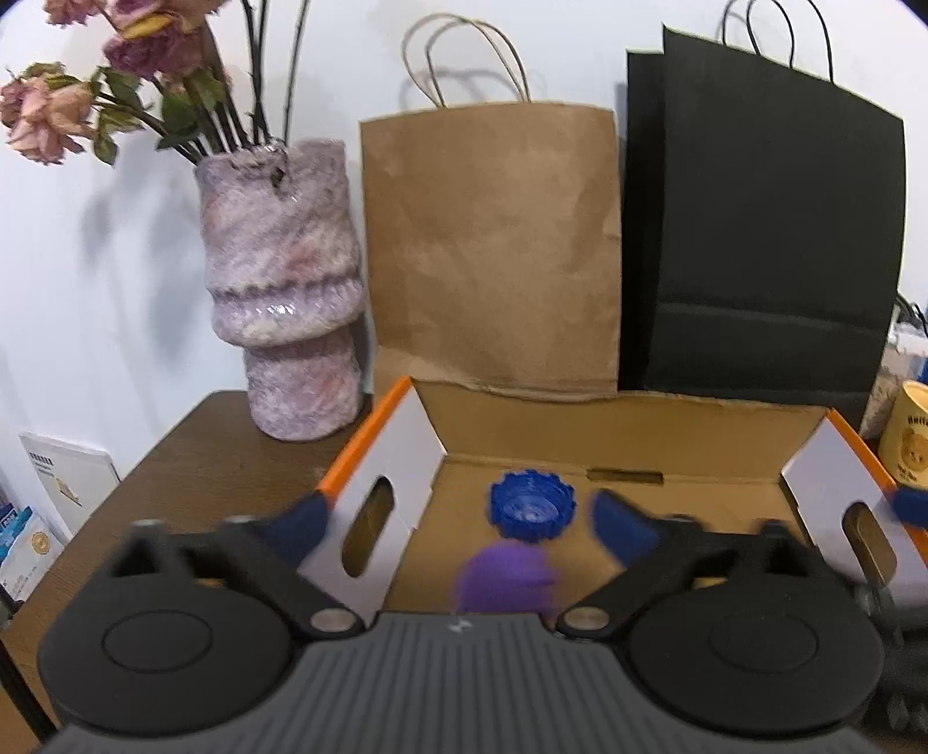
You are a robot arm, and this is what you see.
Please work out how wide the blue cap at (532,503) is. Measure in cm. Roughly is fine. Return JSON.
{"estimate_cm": 5}
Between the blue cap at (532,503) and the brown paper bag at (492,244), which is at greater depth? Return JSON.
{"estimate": "brown paper bag"}
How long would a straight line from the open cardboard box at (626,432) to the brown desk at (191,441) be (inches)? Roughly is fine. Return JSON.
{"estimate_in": 15}
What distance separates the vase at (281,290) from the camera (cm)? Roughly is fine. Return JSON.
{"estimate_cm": 29}
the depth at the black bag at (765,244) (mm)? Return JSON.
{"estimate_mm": 243}
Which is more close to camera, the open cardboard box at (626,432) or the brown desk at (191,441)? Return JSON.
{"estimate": "open cardboard box"}
